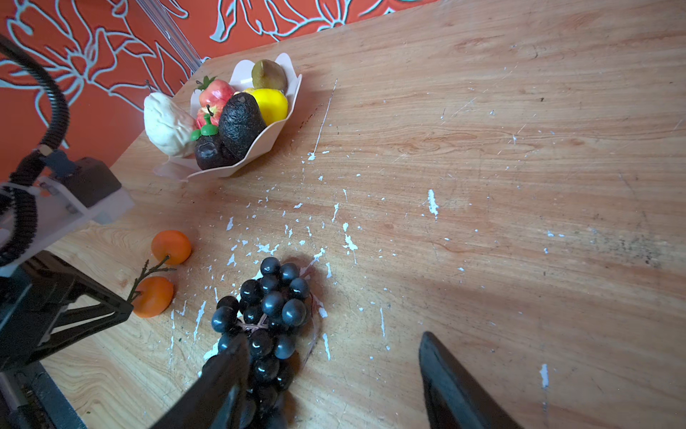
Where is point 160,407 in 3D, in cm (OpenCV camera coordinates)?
(-16.6, 17.6, 22.8)

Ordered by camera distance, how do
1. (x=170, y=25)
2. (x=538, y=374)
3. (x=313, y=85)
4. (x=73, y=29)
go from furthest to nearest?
(x=170, y=25), (x=73, y=29), (x=313, y=85), (x=538, y=374)

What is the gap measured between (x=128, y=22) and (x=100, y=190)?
67.0cm

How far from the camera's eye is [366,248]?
0.787 feet

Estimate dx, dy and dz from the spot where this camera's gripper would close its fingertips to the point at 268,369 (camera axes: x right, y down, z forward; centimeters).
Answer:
(-5.0, 5.8, 8.0)

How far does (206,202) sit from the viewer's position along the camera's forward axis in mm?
373

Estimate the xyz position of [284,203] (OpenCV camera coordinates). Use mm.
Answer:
(-67, -8, 314)

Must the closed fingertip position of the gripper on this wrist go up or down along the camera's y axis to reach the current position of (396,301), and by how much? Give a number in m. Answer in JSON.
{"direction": "down", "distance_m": 0.023}

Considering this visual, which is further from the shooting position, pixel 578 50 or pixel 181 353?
pixel 578 50

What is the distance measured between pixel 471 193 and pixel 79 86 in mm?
841

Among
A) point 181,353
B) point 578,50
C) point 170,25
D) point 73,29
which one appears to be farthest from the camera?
point 170,25

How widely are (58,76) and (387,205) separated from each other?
2.535ft

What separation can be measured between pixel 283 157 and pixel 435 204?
230 millimetres

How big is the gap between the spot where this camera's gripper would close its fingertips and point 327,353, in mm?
125

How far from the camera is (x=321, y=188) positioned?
0.996 feet

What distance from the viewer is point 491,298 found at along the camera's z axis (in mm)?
183

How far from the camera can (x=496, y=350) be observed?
16.7 centimetres

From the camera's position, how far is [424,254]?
0.715ft

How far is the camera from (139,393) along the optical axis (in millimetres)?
243

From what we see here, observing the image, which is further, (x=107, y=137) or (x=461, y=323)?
(x=107, y=137)

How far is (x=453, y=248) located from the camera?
21.1cm

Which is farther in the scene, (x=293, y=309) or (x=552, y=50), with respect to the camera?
(x=552, y=50)

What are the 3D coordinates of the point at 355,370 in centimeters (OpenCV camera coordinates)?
(1.6, 11.9, 18.9)

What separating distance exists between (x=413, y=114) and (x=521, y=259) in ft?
0.667

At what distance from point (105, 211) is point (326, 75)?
379 mm

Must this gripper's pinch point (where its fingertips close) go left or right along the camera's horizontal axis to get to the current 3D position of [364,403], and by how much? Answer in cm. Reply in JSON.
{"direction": "right", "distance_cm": 2.1}

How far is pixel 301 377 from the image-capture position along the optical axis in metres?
0.200
